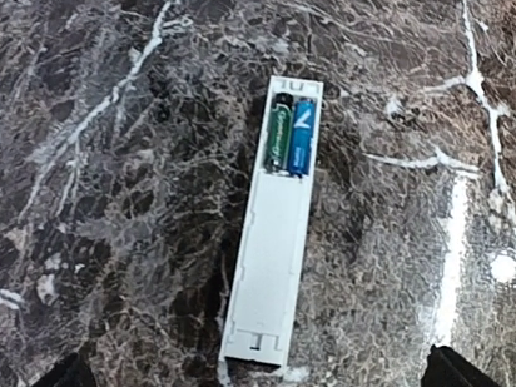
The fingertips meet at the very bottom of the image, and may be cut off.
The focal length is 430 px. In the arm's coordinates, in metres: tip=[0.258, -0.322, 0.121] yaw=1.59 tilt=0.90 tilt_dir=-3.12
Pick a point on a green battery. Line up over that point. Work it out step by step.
Green battery: at (279, 129)
Going straight down, the gripper lands at: (263, 368)
Offset right in the image ≈ 0.011 m
Offset up in the image ≈ 0.117 m
Image right, in the arm's axes = (cos(yaw), sin(yaw)) = (cos(1.59), sin(1.59)) = (-0.019, 1.000)
Image up, in the arm's axes = (-sin(yaw), cos(yaw)) = (-1.000, -0.019)
Move = offset right · image right + offset up · image up = 0.011 · (-0.019, 1.000) + 0.117 · (-1.000, -0.019) = (-0.117, 0.009) m
New position = tip + move = (0.258, -0.322) + (-0.117, 0.009) = (0.141, -0.313) m
Distance to move = √((-0.117)² + 0.009²) = 0.117 m
Lined up before moving (within 0.02 m)? 0.117 ≥ 0.02, so no
